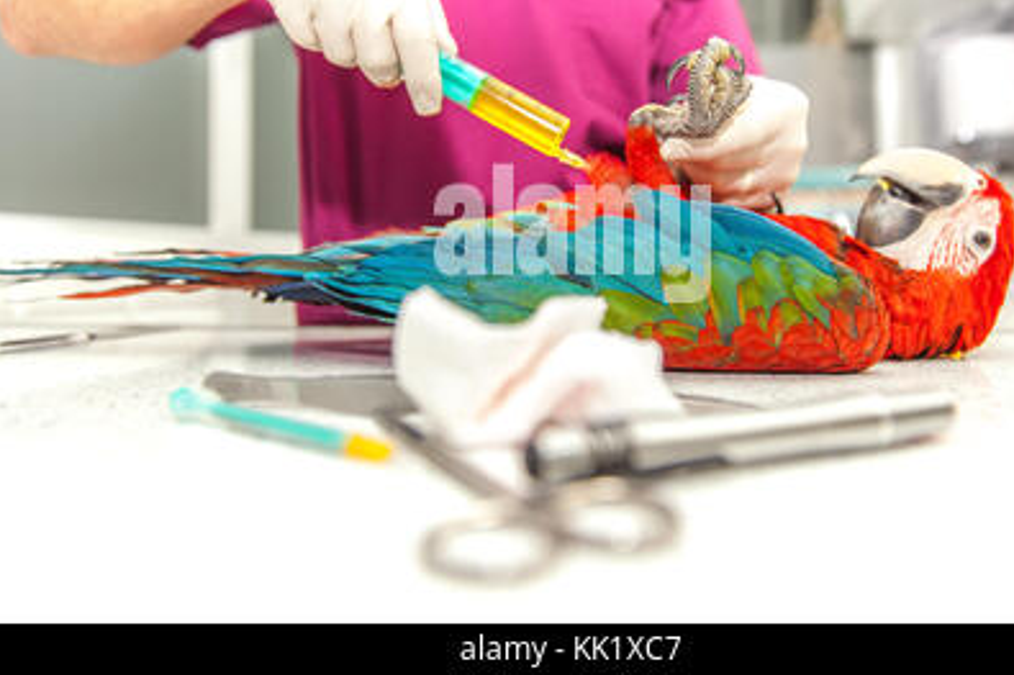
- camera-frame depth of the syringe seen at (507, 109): 478 millimeters
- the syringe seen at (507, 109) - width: 21 millimeters
